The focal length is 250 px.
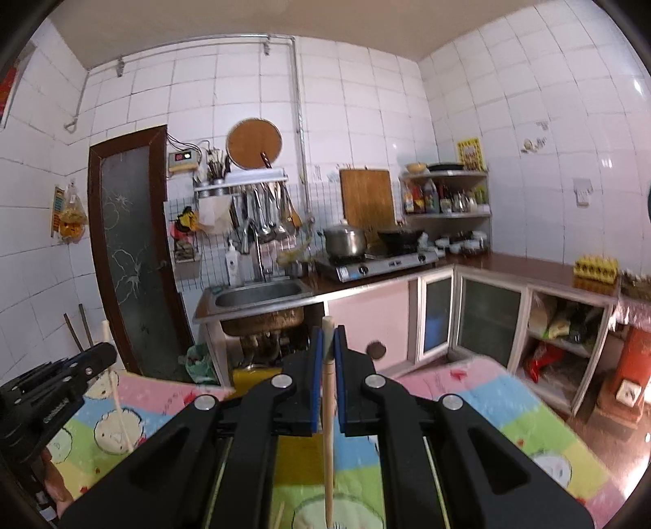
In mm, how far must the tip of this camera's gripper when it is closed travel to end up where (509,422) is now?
405

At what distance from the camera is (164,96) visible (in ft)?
3.797

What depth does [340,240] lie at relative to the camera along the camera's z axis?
4.527 feet

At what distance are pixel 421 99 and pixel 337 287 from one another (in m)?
2.028

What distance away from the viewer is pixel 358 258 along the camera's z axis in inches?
56.15

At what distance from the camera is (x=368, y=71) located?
166.9 centimetres

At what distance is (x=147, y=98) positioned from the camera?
110.9cm

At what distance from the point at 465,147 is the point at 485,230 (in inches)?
28.56

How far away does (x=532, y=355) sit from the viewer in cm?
107.0

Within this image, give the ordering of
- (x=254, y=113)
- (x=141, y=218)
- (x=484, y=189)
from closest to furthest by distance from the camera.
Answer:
1. (x=141, y=218)
2. (x=254, y=113)
3. (x=484, y=189)

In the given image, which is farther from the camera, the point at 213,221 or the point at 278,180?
the point at 278,180

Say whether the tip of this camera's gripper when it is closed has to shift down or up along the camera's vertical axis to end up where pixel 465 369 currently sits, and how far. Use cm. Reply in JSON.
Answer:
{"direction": "down", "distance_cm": 18.7}

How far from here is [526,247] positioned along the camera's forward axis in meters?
1.400

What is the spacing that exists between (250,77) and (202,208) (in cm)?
104.3

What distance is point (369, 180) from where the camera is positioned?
178.8cm

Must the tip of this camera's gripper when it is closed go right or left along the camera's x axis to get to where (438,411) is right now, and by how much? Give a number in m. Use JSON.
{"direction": "right", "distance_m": 0.034}

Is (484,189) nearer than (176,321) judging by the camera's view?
No

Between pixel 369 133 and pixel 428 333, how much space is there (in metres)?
1.541

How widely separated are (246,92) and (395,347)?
198.3 cm

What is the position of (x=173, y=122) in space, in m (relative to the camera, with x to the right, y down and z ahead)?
(-1.020, -0.962, 1.228)

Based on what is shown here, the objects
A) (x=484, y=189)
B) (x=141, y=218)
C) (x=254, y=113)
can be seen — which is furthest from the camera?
(x=484, y=189)

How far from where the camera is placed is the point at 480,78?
4.311ft

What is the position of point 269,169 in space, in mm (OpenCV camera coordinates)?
(-365, -629, 1504)

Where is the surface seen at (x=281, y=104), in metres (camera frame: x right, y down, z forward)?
(-0.316, -1.141, 1.479)

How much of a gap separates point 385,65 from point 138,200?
7.614ft

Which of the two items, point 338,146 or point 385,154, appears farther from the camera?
point 385,154

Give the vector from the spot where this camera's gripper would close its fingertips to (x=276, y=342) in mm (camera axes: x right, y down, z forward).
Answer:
(-310, 420, 1335)
